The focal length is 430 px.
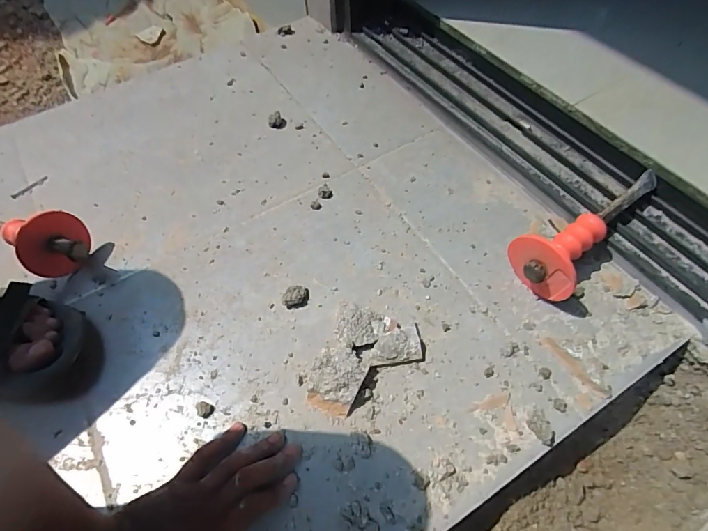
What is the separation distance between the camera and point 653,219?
20.03 inches

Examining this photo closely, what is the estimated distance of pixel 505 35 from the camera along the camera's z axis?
28.34 inches

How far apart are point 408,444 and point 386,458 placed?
24 millimetres

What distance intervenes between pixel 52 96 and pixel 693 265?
1.346m

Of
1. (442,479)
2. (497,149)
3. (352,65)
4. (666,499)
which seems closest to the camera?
(442,479)

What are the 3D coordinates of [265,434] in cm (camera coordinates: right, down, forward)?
(-8.3, 16.0, 40.3)

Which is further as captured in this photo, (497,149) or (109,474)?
(497,149)

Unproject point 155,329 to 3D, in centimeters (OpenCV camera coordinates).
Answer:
(-21.9, 7.1, 47.0)

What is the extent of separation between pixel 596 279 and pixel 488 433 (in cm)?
22.4

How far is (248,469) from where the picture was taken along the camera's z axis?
0.363m

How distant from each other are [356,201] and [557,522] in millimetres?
415

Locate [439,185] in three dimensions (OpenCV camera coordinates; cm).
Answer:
(11.6, -10.9, 57.7)

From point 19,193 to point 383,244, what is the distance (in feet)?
1.685

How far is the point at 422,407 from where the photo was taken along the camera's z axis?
0.413 meters

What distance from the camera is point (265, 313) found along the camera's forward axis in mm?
477

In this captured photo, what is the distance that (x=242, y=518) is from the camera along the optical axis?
346 mm

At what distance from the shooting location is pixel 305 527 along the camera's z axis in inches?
14.31

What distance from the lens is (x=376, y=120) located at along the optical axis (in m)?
0.650

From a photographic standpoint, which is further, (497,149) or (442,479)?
(497,149)

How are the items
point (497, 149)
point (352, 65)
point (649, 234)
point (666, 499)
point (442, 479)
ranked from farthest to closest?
point (352, 65)
point (497, 149)
point (649, 234)
point (666, 499)
point (442, 479)

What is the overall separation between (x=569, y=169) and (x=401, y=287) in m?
0.282

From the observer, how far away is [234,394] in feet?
1.405

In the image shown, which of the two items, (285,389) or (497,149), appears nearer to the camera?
(285,389)
